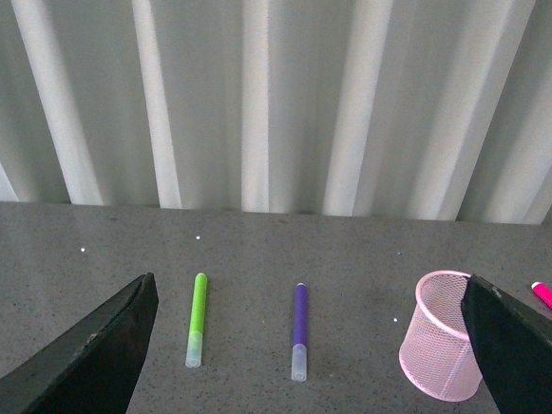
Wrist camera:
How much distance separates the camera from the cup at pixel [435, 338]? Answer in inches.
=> approx. 13.6 in
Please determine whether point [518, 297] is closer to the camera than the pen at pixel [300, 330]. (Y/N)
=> N
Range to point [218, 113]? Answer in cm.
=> approx. 61.0 cm
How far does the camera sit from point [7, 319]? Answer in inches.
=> approx. 17.1 in
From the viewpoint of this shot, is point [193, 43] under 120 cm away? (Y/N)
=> Y
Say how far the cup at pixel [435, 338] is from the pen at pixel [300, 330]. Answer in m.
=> approx. 0.148 m
